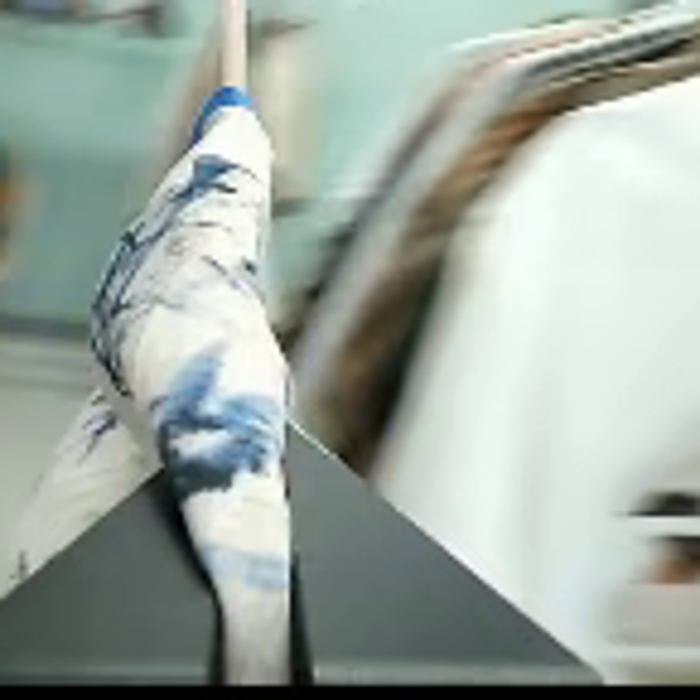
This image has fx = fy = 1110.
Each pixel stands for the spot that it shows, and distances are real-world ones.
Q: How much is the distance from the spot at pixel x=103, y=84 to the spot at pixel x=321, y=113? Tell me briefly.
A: Straight line: 0.790 m.
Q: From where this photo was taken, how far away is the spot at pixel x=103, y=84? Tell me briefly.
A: Roughly 3.898 m from the viewpoint.
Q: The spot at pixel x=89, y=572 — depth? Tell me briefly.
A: 0.112 m, roughly.
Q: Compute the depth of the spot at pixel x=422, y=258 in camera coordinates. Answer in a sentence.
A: That's 0.625 m.
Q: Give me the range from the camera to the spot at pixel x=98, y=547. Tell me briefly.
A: About 0.117 m from the camera.
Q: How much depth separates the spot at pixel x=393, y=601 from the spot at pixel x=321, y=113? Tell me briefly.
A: 3.761 m farther.
